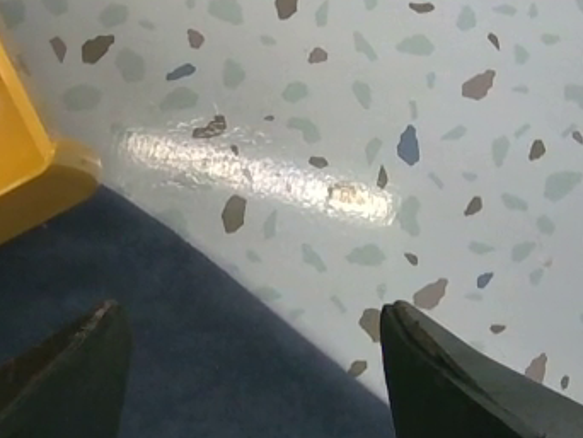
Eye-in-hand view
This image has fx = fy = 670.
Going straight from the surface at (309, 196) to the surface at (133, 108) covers 105 millimeters.
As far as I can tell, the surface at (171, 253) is 341 millimeters from the camera.
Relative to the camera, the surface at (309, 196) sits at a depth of 363 millimeters.
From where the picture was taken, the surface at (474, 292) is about 373 millimeters away.
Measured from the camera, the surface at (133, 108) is 353 millimeters away.
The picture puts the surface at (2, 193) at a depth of 175 millimeters.
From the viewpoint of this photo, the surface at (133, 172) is 351 millimeters away.
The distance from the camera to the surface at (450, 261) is 372 millimeters.
